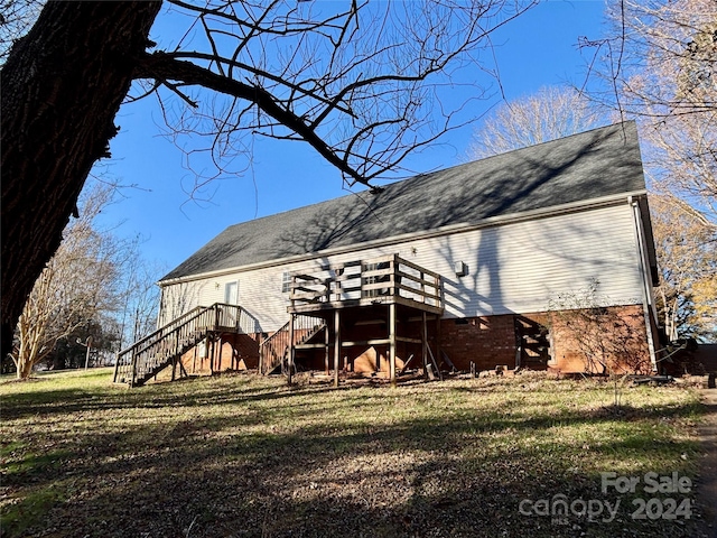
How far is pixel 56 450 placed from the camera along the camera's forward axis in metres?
6.09

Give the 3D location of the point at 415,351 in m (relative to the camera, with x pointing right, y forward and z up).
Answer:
(1.77, 13.34, -2.57)

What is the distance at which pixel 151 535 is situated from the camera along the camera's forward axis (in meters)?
3.50

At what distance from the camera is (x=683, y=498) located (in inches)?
139

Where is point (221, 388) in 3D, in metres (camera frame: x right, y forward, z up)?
(-3.90, 12.15, -3.39)

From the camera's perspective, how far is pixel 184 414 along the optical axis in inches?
327

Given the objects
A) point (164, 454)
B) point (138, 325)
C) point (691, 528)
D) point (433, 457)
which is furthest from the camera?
point (138, 325)

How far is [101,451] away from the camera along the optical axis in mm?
6000

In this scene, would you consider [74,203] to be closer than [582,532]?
Yes

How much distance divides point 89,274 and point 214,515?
62.0 ft

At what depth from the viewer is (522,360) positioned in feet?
37.5

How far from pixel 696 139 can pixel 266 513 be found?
10888 mm

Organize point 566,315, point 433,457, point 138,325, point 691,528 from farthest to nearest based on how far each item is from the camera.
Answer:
point 138,325 → point 566,315 → point 433,457 → point 691,528

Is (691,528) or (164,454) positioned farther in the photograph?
(164,454)

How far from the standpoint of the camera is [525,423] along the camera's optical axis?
6.07m

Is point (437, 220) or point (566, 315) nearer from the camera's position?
point (566, 315)

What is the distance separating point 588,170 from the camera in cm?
1225

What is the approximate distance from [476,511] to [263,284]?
14.9 meters

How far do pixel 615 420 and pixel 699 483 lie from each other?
83.1 inches

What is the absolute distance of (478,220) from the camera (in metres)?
12.7

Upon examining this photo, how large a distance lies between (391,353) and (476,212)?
17.8 feet

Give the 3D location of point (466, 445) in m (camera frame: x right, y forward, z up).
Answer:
(1.31, 5.19, -2.14)

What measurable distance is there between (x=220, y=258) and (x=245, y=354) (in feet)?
17.8
